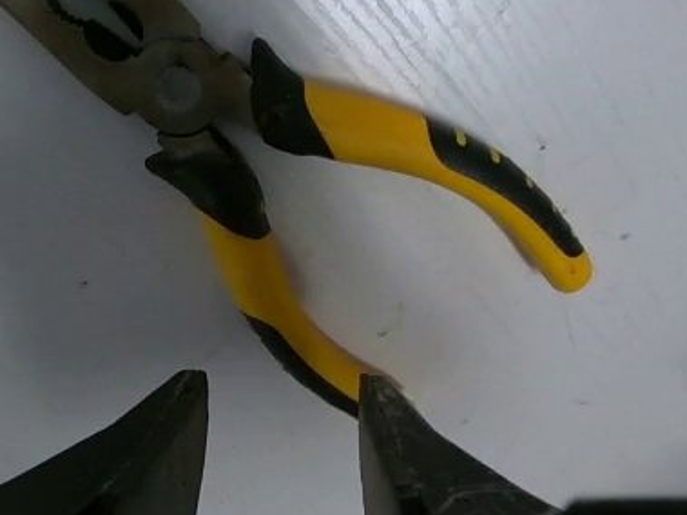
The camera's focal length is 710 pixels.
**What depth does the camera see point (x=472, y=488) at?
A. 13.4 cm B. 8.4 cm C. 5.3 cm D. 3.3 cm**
B

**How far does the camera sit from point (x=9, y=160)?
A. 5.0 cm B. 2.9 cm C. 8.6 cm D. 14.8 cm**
D

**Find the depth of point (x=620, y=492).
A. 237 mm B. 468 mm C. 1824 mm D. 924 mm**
A

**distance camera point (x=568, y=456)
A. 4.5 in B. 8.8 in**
B

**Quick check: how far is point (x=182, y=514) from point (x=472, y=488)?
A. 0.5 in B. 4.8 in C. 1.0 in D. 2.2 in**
D

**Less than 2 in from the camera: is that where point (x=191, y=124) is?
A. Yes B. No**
B

